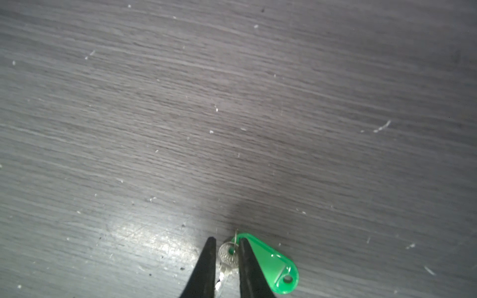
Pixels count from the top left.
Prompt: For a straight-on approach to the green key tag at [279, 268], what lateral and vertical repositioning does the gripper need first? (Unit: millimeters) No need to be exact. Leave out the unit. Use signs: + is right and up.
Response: +34, -25

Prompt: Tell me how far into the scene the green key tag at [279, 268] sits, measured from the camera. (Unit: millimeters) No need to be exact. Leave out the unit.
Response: 108

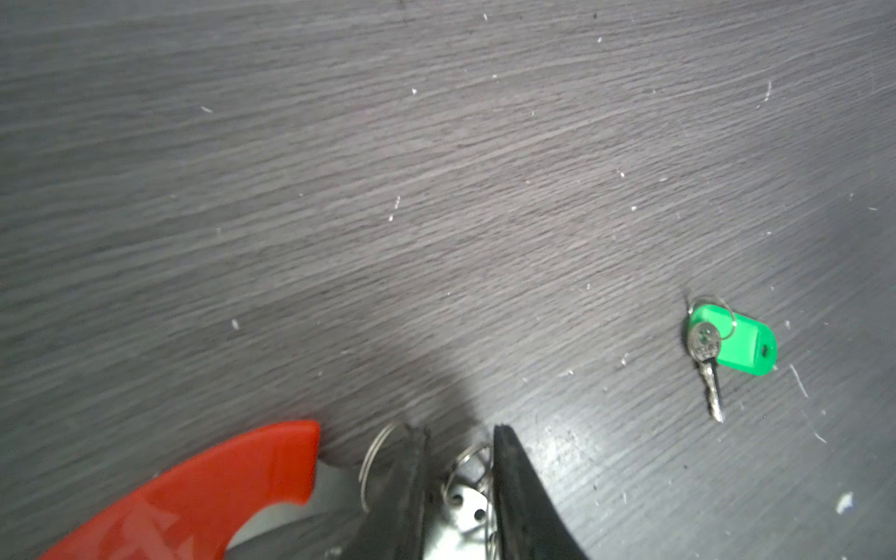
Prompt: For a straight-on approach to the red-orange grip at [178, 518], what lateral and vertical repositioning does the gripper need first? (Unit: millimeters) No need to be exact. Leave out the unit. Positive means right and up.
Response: -72, -2

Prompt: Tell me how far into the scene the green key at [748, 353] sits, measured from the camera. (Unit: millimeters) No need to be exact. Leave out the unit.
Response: 138

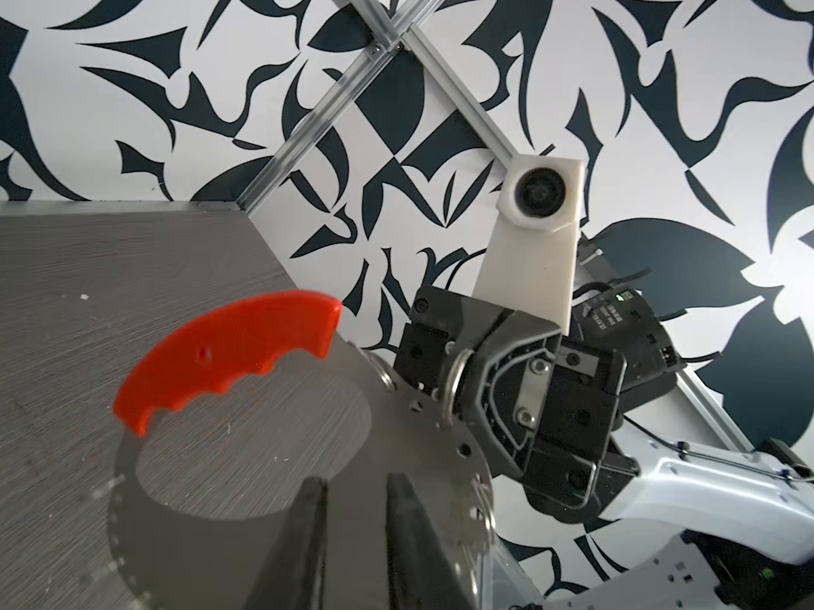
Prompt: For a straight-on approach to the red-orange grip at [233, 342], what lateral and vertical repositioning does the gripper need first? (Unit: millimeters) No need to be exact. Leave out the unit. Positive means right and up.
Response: -38, +12

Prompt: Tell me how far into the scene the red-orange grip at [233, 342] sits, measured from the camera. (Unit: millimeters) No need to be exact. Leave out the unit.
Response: 128

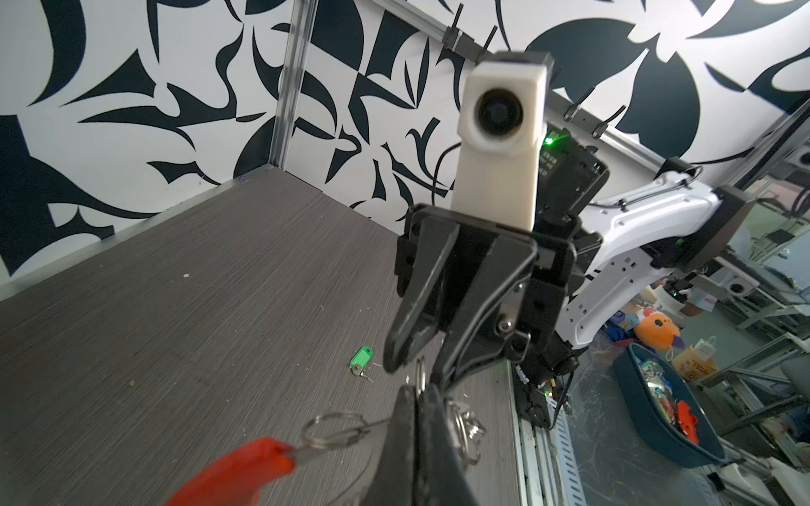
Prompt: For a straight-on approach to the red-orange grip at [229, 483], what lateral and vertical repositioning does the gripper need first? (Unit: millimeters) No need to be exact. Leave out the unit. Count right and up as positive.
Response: -53, -7

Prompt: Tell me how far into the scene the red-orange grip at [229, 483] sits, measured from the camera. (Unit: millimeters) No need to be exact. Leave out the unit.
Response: 81

